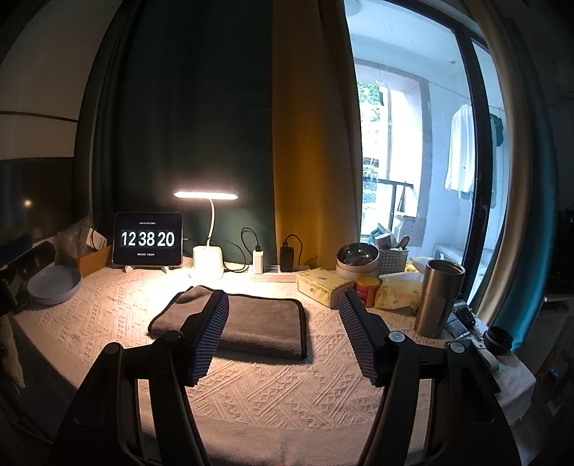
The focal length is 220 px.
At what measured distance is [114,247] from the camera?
568 mm

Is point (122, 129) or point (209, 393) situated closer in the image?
point (209, 393)

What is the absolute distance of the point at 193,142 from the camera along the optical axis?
619 millimetres

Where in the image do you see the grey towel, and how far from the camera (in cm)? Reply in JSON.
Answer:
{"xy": [251, 324], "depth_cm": 40.9}

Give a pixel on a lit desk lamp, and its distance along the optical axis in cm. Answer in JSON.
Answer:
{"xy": [207, 195], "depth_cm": 50.5}

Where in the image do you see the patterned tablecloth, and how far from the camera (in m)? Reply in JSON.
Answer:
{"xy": [272, 398], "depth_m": 0.248}

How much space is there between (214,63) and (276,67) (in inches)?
8.20

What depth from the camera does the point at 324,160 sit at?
1.935 ft

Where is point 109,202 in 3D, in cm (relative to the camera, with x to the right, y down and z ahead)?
(-66.2, -12.0, 63.9)

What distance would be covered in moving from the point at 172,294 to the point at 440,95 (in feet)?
9.249

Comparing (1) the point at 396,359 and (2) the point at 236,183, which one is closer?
(1) the point at 396,359

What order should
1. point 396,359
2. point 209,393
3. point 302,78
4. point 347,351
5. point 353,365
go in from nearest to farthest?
point 396,359
point 209,393
point 353,365
point 347,351
point 302,78

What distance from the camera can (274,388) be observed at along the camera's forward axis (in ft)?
0.879

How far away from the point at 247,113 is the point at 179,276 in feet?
1.737

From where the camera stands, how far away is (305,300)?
540mm

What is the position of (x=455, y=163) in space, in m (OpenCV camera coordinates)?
(1.504, -0.620, 1.426)

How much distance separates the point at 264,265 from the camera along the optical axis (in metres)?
0.718

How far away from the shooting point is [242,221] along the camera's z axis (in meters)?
0.677

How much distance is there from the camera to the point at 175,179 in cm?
65.9

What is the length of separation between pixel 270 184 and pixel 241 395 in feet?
1.822
